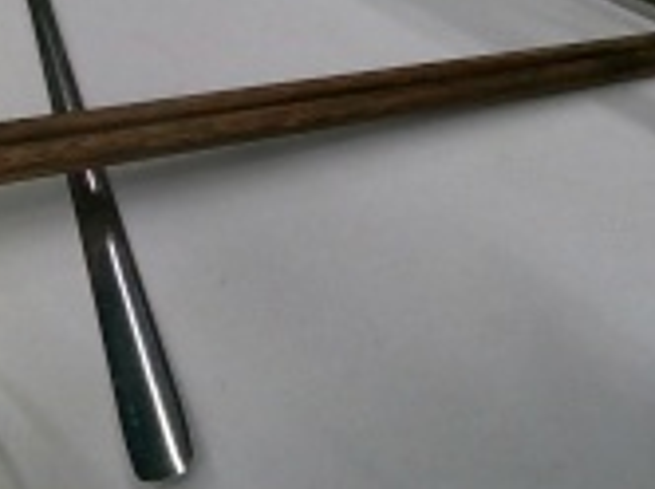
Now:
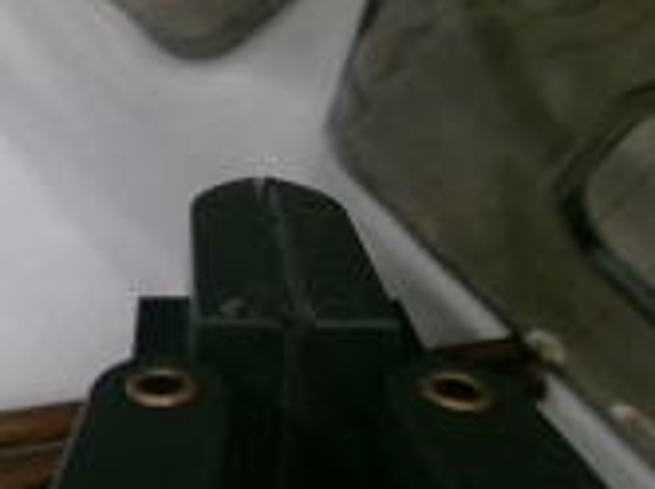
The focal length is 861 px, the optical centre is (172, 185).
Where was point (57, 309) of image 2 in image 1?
[377, 48]
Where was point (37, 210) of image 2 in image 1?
[346, 3]
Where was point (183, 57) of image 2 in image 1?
out of view
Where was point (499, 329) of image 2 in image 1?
out of view
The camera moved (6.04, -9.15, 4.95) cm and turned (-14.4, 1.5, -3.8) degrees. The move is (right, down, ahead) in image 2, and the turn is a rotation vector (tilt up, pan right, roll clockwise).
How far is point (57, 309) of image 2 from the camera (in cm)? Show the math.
Same point in image 1: (377, 48)
Lens distortion: small
Corrected for the turn = (377, 48) rotated by (14.4, -1.5, 3.8) degrees = (384, -172)
Parallax in y = -172 − 309 = -481 px
Pixels from centre = -172 − 185 = -357 px
Depth = (focal length × move down − pixels from centre × move ahead) ÷ parallax = (861 × (-9.15) − (-357) × 4.95) ÷ (-481) = (-7878.15 − (-1767.15)) ÷ (-481) = -6111 ÷ (-481) = 12.7 cm
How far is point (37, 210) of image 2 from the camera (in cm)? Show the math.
Same point in image 1: (346, 3)
Lens distortion: small
Corrected for the turn = (346, 3) rotated by (14.4, -1.5, 3.8) degrees = (357, -226)
Parallax in y = -226 − 210 = -436 px
Pixels from centre = -226 − 185 = -411 px
Depth = (focal length × move down − pixels from centre × move ahead) ÷ parallax = (861 × (-9.15) − (-411) × 4.95) ÷ (-436) = (-7878.15 − (-2034.45)) ÷ (-436) = -5843.7 ÷ (-436) = 13.4 cm
